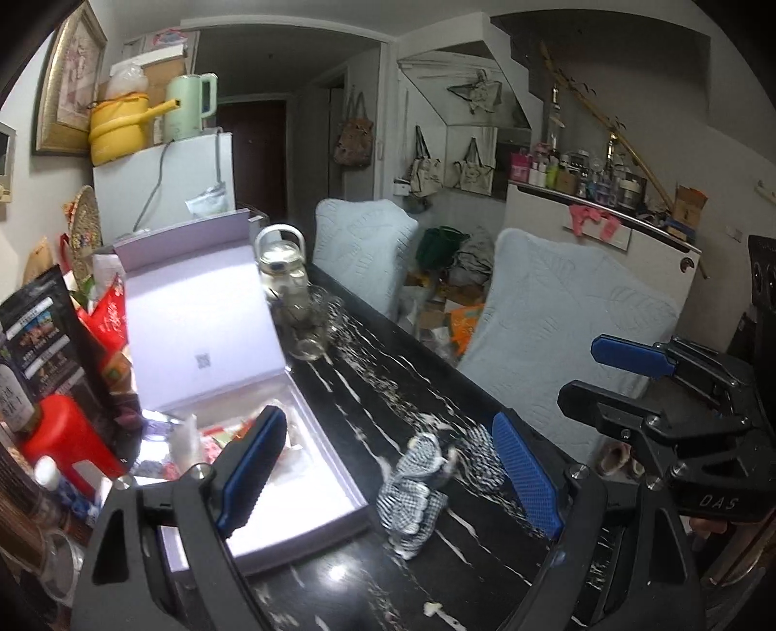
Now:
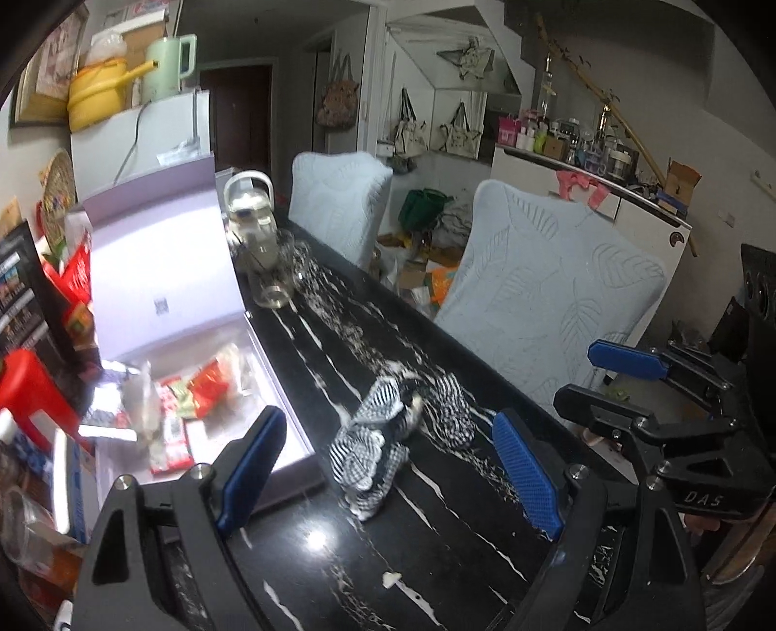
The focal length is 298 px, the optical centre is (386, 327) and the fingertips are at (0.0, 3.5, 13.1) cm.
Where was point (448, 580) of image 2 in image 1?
[481, 607]
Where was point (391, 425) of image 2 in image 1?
[432, 476]
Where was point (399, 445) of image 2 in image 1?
[438, 493]
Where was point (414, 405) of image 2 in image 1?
[451, 456]
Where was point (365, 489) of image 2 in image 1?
[411, 533]
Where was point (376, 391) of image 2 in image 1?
[417, 446]
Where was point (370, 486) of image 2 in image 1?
[416, 530]
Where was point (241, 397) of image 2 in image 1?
[288, 451]
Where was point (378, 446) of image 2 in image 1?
[422, 496]
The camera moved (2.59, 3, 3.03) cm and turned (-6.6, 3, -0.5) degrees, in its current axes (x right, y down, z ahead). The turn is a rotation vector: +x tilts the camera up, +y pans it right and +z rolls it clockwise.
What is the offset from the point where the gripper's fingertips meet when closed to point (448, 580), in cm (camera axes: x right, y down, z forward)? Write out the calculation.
Same point in image 1: (481, 607)
Lens distortion: too large to triangulate
Depth ≈ 18.2 cm
Right of the camera ≈ 5.3 cm
Down from the camera ≈ 21.7 cm
Offset = (right, down, depth) - fingertips = (5.3, 21.7, 18.2) - (0.0, 3.5, 13.1) = (5.3, 18.2, 5.1) cm
Between the fingers? no
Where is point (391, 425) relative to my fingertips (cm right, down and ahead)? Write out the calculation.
Same point in image 1: (432, 476)
Lens distortion: too large to triangulate
Depth ≈ 25.9 cm
Right of the camera ≈ 0.5 cm
Down from the camera ≈ 8.8 cm
Offset = (right, down, depth) - fingertips = (0.5, 8.8, 25.9) - (0.0, 3.5, 13.1) = (0.5, 5.3, 12.8) cm
Between the fingers? no
